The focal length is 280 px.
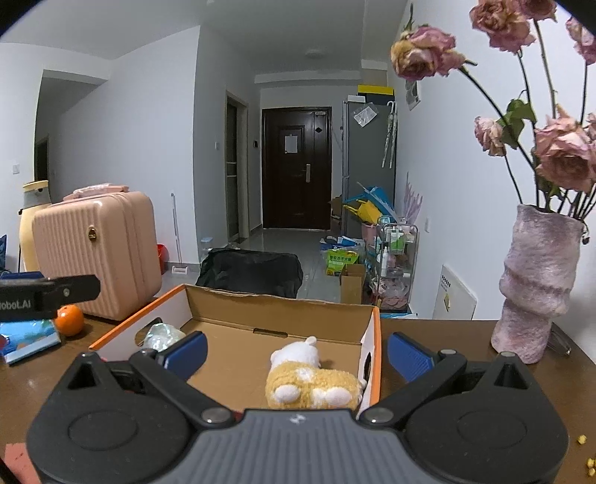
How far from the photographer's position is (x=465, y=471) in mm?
34

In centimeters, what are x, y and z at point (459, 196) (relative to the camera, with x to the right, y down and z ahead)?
(73.8, -33.4, 108.9)

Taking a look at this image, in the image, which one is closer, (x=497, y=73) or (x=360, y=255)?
(x=497, y=73)

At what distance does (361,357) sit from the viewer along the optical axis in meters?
0.375

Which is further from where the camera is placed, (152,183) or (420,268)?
(152,183)

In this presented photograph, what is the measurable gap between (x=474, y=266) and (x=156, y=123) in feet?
9.837

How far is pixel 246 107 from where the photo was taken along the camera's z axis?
3595 mm

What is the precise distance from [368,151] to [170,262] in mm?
2434

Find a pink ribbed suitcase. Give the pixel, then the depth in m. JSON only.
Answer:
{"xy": [97, 253], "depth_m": 0.386}

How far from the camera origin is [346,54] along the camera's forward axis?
2.915 metres

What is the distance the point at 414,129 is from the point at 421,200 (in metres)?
0.599

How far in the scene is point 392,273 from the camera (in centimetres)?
193.5

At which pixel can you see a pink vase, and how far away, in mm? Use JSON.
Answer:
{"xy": [536, 283], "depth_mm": 281}

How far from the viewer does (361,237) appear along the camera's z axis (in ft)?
9.366

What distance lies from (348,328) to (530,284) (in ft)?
0.947

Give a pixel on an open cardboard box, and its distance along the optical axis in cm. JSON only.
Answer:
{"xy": [283, 311], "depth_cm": 42.6}

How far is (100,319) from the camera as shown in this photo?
0.450 m

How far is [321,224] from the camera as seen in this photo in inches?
188.31

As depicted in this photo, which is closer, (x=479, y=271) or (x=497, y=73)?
(x=497, y=73)

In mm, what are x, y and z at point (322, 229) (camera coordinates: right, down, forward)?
(405, -678, 4806)
